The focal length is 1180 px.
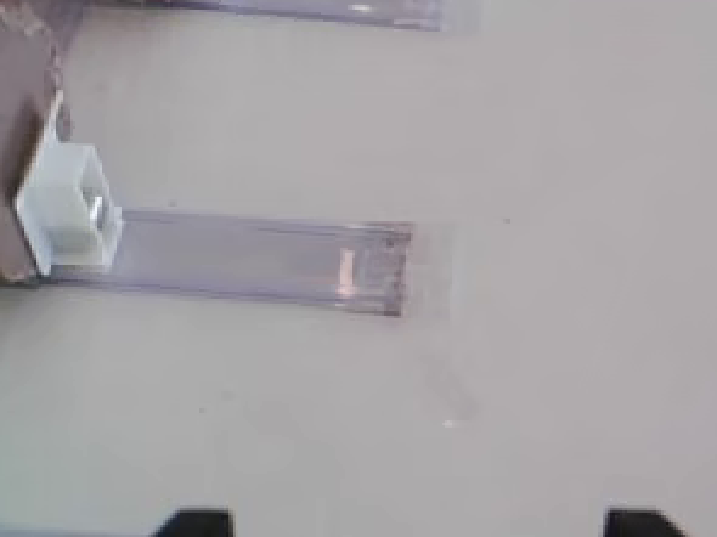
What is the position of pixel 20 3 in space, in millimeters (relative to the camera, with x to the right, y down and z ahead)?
(-103, -80, 376)

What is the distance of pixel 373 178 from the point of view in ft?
1.445

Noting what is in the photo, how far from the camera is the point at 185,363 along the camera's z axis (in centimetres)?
39.0

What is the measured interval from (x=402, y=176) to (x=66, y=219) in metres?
0.122

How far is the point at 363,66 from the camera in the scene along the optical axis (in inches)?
18.88

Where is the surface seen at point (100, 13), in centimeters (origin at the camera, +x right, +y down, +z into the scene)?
(-10.5, -10.4, 50.3)

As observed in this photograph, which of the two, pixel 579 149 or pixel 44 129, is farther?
pixel 579 149

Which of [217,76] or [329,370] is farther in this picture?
[217,76]

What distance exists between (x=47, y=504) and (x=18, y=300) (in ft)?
0.266

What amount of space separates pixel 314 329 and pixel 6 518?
0.113 meters

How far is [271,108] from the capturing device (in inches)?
18.32

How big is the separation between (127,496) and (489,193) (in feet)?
0.559

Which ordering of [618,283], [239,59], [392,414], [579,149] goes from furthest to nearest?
1. [239,59]
2. [579,149]
3. [618,283]
4. [392,414]

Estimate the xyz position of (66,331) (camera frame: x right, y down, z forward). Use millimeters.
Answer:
(-97, 21, 400)

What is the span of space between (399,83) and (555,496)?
0.624ft

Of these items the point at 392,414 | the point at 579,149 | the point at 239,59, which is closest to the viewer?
the point at 392,414

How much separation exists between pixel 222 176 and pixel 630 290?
15.4 centimetres

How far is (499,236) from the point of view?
0.421 metres

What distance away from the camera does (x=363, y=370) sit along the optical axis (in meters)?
0.386

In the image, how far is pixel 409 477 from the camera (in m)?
0.360

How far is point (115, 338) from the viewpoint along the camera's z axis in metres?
0.397

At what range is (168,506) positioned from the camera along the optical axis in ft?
1.168

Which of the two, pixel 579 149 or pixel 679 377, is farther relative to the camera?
pixel 579 149
